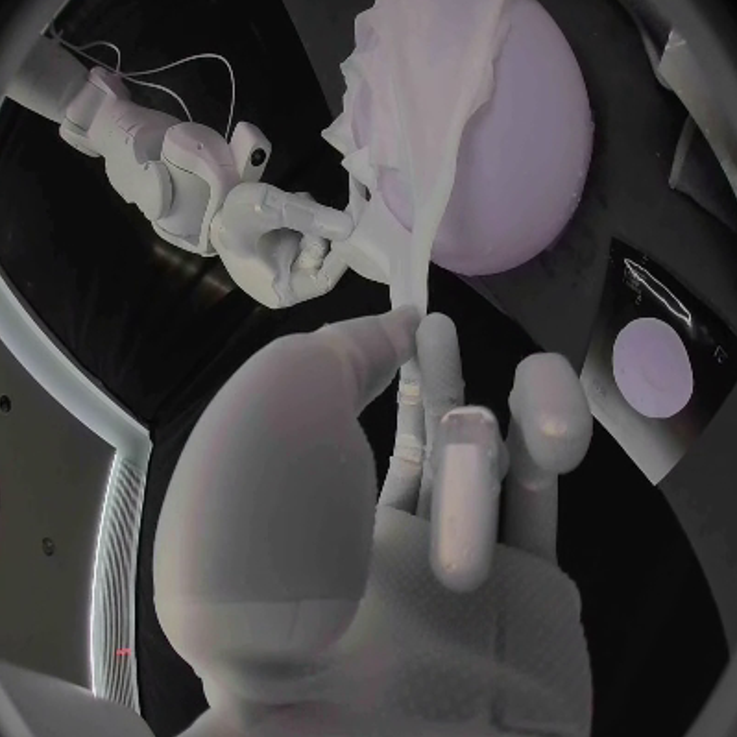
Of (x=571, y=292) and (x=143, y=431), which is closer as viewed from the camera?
(x=571, y=292)

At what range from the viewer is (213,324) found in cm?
120.1

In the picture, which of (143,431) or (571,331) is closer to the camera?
(571,331)

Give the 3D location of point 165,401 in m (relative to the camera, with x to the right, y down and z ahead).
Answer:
(-1.266, 0.140, 1.280)

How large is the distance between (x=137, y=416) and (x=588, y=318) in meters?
2.006

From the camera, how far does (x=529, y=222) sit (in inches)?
4.47

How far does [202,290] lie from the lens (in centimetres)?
111.4

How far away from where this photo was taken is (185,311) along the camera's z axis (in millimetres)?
1123

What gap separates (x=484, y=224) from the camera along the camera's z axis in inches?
4.77

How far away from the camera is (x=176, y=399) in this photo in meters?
1.287

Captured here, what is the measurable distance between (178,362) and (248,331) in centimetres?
50.4

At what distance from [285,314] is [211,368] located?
52.7 centimetres

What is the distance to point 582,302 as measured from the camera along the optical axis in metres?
0.195

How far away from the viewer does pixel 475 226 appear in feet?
0.406

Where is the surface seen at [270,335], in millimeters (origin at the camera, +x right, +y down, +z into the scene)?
(-435, -123, 1085)

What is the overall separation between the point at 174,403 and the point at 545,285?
1.752 m

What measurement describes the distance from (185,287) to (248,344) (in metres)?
0.428

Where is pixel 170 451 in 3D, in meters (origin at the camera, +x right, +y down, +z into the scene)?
(-1.097, 0.347, 1.123)

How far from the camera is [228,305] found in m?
1.191

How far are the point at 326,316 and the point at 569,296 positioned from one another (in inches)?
32.84
